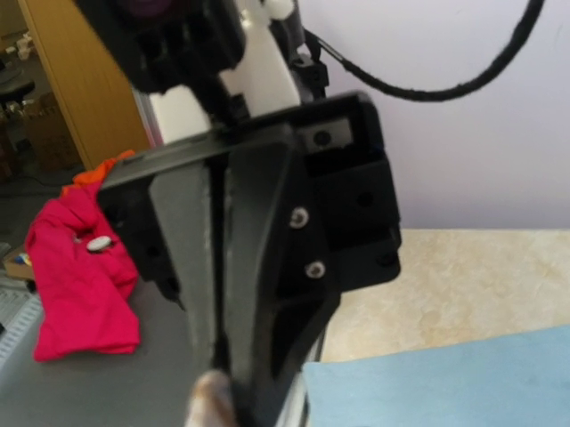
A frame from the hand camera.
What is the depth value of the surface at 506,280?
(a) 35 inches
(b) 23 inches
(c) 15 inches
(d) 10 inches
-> b
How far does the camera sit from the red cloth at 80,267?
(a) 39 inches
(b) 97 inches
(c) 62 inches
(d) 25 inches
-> d
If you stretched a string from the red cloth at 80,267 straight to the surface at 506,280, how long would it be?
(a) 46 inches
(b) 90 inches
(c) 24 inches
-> c
